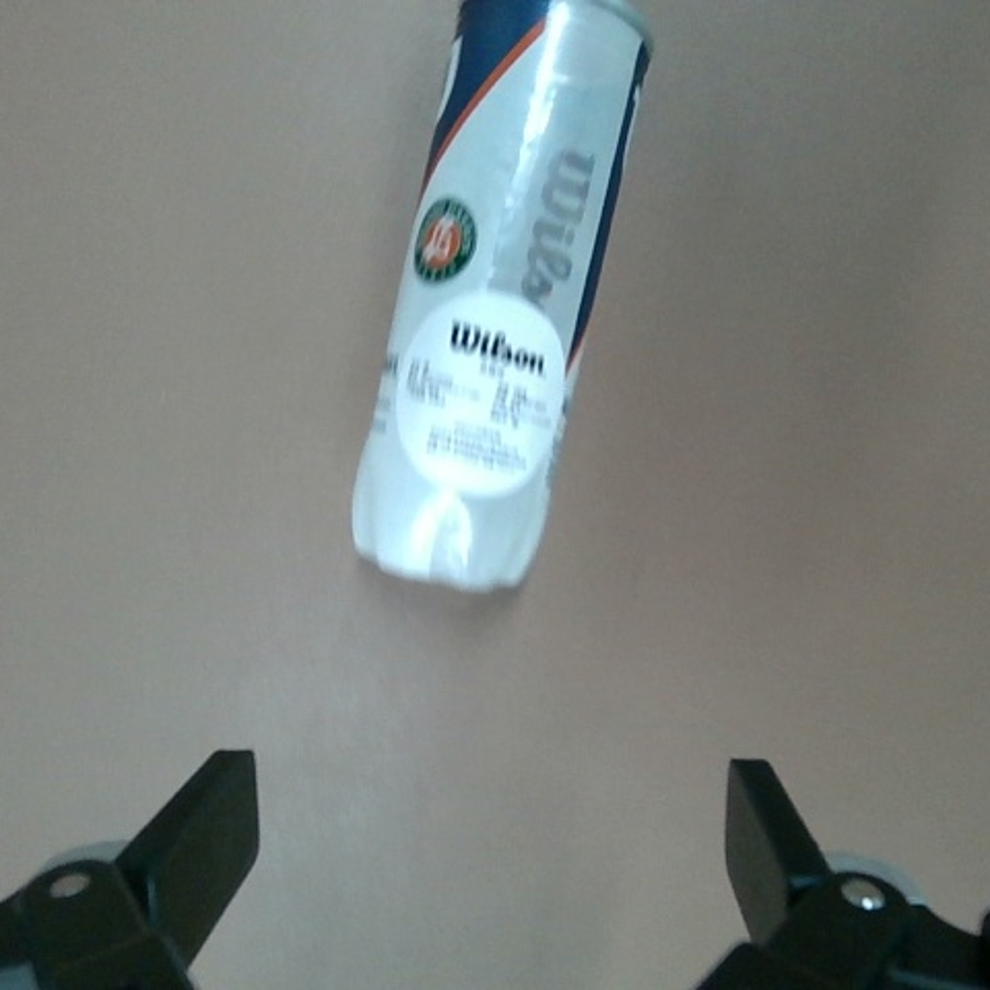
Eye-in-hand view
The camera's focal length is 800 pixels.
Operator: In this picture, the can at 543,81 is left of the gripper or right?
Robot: Right
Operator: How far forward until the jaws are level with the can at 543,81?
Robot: 122 mm
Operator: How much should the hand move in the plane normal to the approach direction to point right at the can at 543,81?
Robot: Right by 10 mm / up by 195 mm
